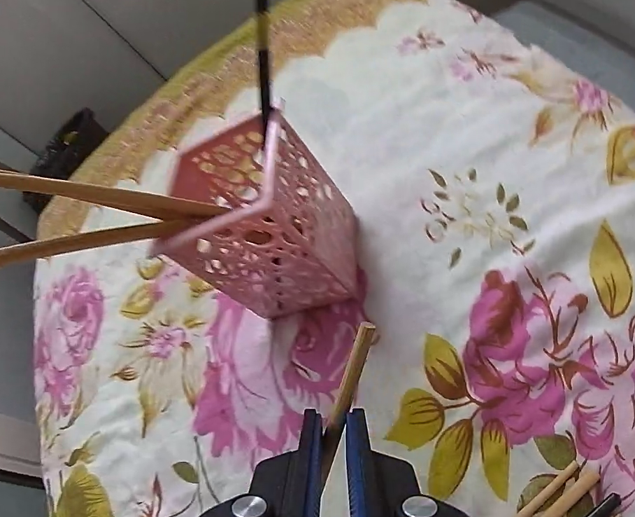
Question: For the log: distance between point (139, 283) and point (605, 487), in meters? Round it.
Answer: About 0.38 m.

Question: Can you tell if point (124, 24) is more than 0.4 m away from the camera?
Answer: Yes.

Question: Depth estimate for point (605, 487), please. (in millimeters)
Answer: About 139 mm.

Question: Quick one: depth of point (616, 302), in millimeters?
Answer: About 176 mm.

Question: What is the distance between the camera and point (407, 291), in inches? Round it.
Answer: About 9 in.

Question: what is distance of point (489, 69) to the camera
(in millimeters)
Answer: About 294 mm.

